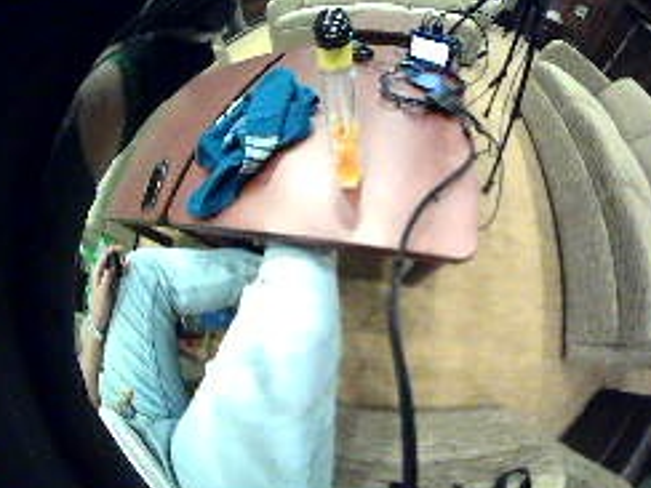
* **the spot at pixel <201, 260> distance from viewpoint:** 42.3 cm
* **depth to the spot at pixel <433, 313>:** 72.7 cm
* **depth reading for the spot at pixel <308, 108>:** 38.7 cm
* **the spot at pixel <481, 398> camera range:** 54.6 cm
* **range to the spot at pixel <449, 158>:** 30.1 cm
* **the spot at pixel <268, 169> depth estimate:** 37.4 cm
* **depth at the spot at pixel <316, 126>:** 38.3 cm
